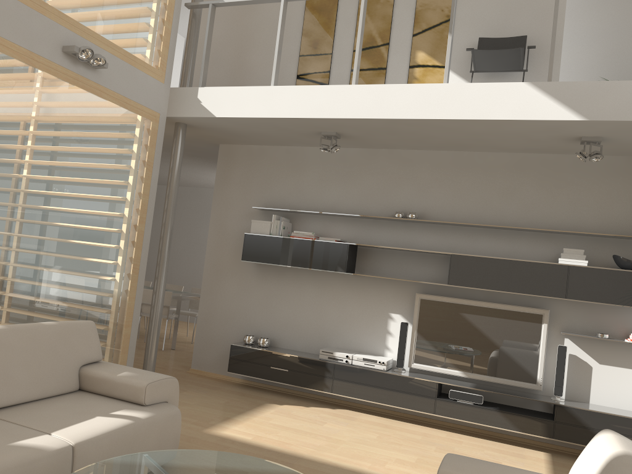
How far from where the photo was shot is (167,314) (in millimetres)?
7591

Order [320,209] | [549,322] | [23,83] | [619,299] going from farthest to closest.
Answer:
[320,209] → [549,322] → [619,299] → [23,83]

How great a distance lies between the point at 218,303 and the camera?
6321 mm

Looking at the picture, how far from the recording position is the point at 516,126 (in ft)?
14.5

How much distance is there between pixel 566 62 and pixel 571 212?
2.18m

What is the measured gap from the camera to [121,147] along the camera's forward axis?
4932 millimetres

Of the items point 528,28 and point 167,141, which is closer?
point 528,28

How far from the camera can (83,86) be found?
14.6 feet

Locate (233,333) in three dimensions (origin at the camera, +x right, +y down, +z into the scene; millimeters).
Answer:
(-935, 1097, 6214)

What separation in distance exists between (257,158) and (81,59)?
2.38 meters

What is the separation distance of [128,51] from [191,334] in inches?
216

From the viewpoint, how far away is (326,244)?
5588 mm

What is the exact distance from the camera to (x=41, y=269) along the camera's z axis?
424 centimetres

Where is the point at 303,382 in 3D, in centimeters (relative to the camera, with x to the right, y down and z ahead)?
(-13, 148, 554)

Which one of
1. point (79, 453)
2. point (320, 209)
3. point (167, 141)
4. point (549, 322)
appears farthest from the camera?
point (167, 141)

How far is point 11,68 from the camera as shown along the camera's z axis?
3.86 m

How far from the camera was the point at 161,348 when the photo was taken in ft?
25.2

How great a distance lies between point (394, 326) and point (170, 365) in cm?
283

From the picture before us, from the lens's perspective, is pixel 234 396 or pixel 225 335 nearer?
pixel 234 396

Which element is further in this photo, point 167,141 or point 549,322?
point 167,141

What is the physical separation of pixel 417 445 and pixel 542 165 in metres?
2.82

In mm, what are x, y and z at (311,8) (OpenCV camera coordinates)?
(-46, -2596, 6231)

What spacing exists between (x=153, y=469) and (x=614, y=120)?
12.5 ft
